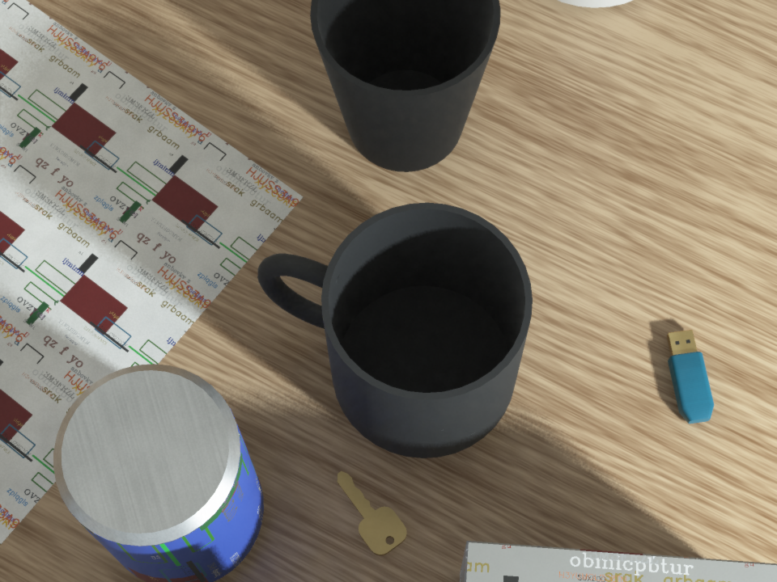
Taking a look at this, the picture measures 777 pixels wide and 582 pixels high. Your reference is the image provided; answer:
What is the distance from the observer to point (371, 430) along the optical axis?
0.657 m

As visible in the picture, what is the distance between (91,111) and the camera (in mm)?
742

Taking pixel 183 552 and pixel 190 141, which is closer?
pixel 183 552

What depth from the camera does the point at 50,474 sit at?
0.674 meters

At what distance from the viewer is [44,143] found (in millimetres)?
736

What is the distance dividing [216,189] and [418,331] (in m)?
0.128

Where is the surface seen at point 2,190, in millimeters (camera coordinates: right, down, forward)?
(-195, -51, 727)

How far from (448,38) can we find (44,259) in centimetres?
22.9

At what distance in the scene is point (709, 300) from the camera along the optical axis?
702 mm

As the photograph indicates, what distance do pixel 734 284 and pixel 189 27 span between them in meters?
0.312

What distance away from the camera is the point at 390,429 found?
63.9 cm

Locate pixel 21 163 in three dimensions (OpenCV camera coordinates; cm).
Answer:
(-18.7, -6.5, 73.2)

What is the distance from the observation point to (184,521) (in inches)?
21.81

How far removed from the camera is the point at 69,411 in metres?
0.574

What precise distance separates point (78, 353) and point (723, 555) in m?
0.319

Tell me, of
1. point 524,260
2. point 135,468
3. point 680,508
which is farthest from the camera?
point 524,260

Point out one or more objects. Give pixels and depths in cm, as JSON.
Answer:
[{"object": "mug", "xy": [417, 325], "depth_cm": 69.4}, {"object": "plug", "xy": [689, 377], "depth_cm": 67.8}]

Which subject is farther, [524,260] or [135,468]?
[524,260]
